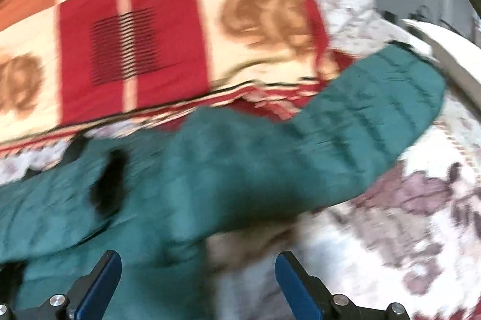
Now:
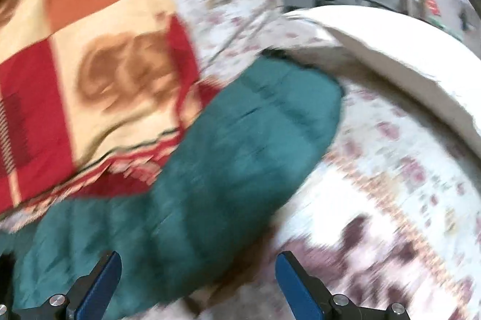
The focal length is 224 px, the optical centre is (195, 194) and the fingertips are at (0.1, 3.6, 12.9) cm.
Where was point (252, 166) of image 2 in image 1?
[394, 113]
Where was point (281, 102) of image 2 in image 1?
[410, 77]
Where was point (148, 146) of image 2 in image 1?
[284, 87]
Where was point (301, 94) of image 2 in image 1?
[423, 77]
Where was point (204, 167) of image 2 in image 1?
[354, 106]
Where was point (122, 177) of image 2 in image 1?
[254, 107]
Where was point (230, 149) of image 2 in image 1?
[376, 98]
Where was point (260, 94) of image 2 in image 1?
[396, 68]
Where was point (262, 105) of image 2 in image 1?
[398, 76]
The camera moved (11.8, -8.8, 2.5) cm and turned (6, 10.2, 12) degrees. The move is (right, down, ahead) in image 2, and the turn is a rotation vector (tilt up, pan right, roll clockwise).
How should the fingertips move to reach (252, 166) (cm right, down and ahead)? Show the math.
Match in image 1: (394, 113)
Lens distortion: too large to triangulate
Depth by eye: about 18.3 cm
Right of the camera: about 4.8 cm
Down from the camera: about -2.4 cm
From the fingertips = (right, down, depth) - fingertips = (4.8, -2.4, 18.3) - (0.1, 3.6, 12.9) = (4.7, -6.0, 5.4) cm
Between the fingers? no
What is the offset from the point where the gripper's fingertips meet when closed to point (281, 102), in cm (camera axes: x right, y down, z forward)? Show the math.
Match in image 1: (410, 77)
Lens distortion: too large to triangulate
Depth by eye: about 17.0 cm
Right of the camera: about 7.3 cm
Down from the camera: about -7.9 cm
From the fingertips = (right, down, depth) - fingertips = (7.3, -7.9, 17.0) - (0.1, 3.6, 12.9) = (7.2, -11.5, 4.1) cm
Between the fingers? no
